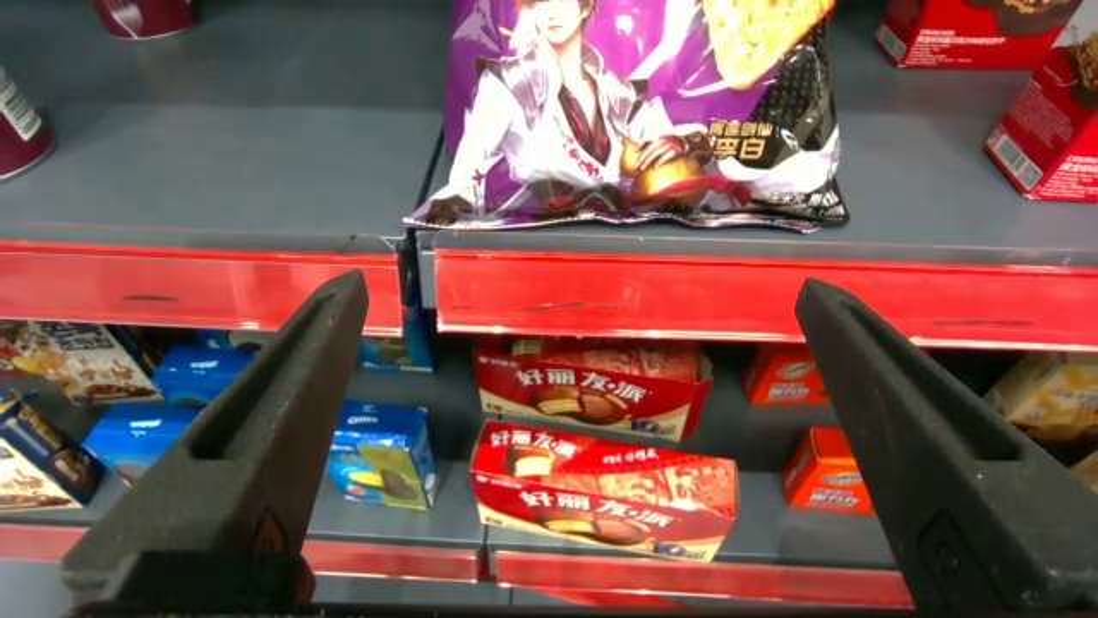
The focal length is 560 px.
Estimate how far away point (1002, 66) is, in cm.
35.0
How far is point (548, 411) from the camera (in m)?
0.599
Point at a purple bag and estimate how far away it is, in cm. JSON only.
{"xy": [642, 109], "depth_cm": 20.8}
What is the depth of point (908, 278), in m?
0.247
